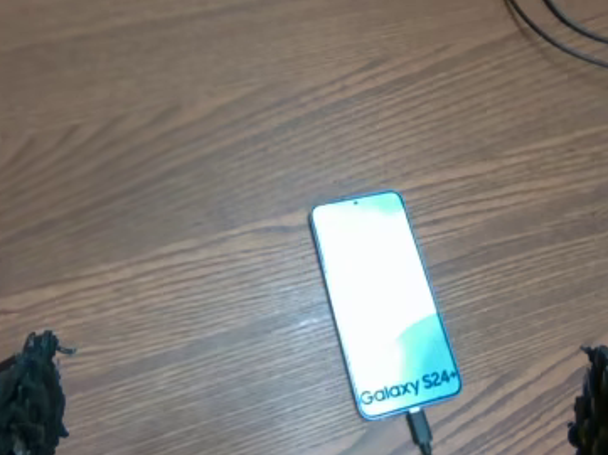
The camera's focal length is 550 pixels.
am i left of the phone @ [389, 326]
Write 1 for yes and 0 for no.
1
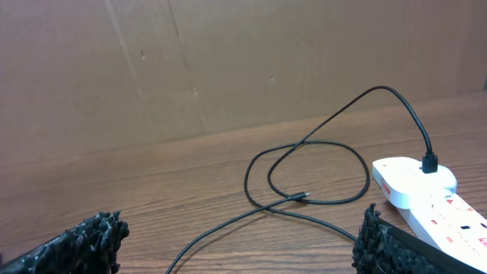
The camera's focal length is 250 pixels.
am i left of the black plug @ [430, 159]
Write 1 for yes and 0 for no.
1
